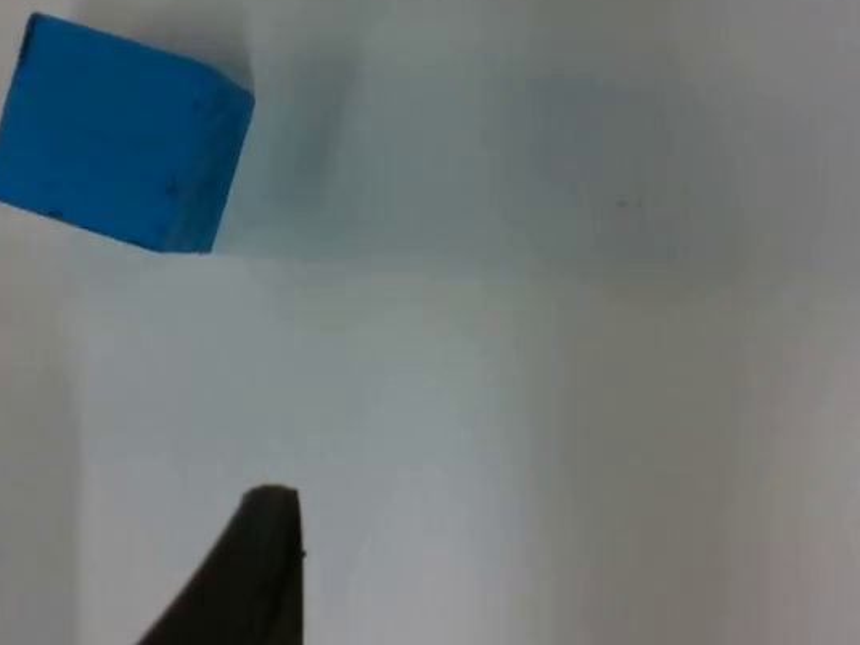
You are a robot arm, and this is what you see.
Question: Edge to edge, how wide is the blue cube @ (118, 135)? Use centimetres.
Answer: 6.3 centimetres

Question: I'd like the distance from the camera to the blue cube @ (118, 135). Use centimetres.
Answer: 24.0 centimetres

